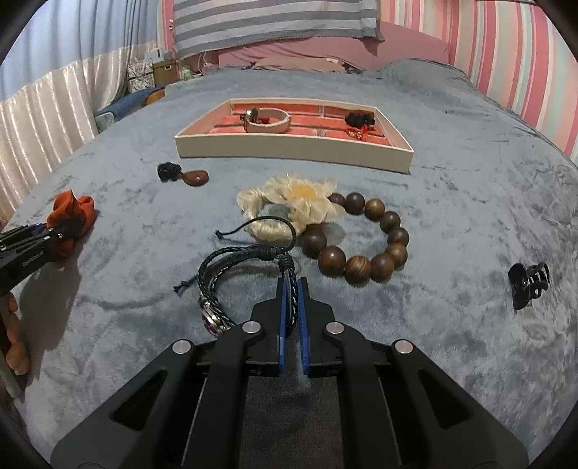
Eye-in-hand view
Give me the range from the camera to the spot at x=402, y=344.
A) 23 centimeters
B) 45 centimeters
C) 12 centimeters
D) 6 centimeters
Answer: D) 6 centimeters
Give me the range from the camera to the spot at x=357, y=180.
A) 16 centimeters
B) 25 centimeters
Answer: B) 25 centimeters
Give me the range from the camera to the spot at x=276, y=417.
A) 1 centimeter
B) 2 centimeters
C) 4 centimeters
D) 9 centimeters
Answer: D) 9 centimeters
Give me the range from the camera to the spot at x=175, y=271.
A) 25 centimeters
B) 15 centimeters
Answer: B) 15 centimeters
